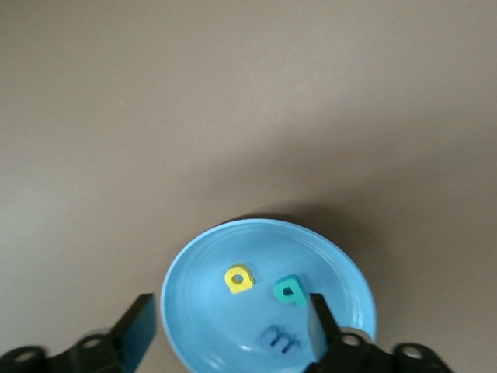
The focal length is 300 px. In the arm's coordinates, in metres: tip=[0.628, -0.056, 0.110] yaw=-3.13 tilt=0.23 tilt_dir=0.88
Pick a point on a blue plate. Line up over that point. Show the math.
Blue plate: pixel (214, 326)
Spot straight below the gripper: (257, 228)
Offset right in the image: about -0.045 m
Offset up in the image: about -0.111 m
Image right, in the arm's axes = (cos(yaw), sin(yaw)) = (cos(-3.13), sin(-3.13)) = (-1.000, -0.012)
Image up, in the arm's axes = (-sin(yaw), cos(yaw)) = (0.012, -1.000)
Move = offset right * image right + offset up * image up = -0.045 * (-1.000, -0.012) + (-0.111) * (0.012, -1.000) = (0.044, 0.112) m
Goal = tip + move = (0.628, -0.056) + (0.044, 0.112) = (0.672, 0.056) m
Length of the move = sqrt(0.044^2 + 0.112^2) = 0.120 m
Lined up before moving (within 0.02 m)? 0.120 >= 0.02, so no
